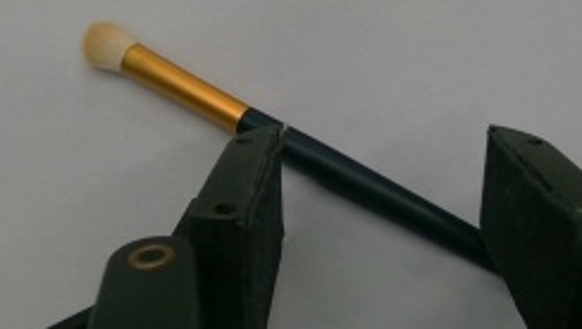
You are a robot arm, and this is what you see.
Determine whether point (511, 275) is located at a distance greater than 12 centimetres from the camera.
No

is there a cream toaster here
No

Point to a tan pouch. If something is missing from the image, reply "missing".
missing

How far from the small brush at (301, 149) is point (492, 289) in centimeters? A rough figure will do. If something is missing from the image, reply "missing".
Around 5 centimetres

